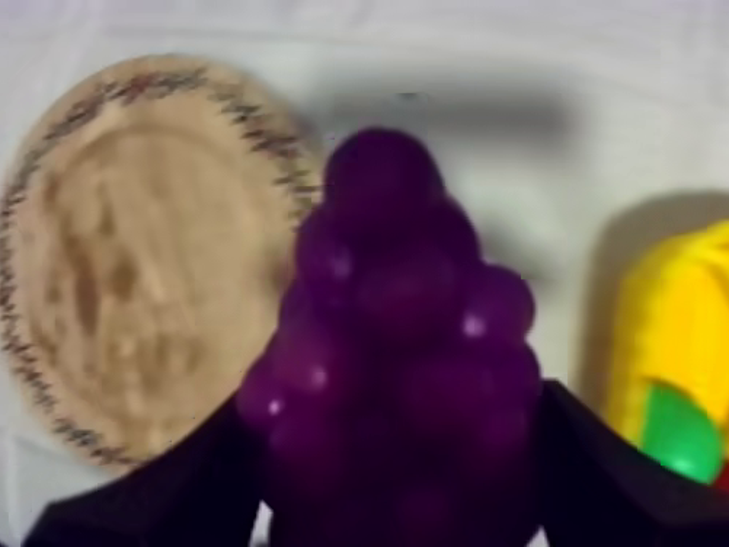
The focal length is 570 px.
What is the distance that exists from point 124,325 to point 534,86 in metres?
0.32

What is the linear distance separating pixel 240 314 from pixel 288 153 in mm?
107

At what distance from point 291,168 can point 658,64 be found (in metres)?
0.24

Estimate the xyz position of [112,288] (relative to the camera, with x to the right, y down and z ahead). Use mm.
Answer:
(-183, 11, 382)

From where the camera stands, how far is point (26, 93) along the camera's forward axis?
38.7 cm

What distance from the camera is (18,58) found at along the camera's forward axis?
387 mm

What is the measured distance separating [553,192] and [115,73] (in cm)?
31.4

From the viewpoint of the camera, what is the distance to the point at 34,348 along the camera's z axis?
1.296ft

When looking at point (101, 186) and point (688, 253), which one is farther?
point (101, 186)

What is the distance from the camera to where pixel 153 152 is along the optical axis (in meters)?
0.37

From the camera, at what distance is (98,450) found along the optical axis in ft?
1.27

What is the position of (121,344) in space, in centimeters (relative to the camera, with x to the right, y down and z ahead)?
(-17.8, 5.1, 38.3)

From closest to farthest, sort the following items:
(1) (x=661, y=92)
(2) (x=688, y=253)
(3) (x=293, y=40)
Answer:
1. (2) (x=688, y=253)
2. (1) (x=661, y=92)
3. (3) (x=293, y=40)

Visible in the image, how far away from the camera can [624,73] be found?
316 mm

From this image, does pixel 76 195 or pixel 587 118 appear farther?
pixel 76 195

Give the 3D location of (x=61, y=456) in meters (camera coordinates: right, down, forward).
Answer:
(-0.253, 0.148, 0.402)

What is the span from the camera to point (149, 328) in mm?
378

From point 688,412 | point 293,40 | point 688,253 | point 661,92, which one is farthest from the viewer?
point 293,40

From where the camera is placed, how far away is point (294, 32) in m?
0.35

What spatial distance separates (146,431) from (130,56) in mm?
272

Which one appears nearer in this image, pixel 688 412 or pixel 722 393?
pixel 688 412

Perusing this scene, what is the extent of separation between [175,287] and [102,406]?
4.54 inches

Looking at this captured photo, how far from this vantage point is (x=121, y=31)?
0.37 metres
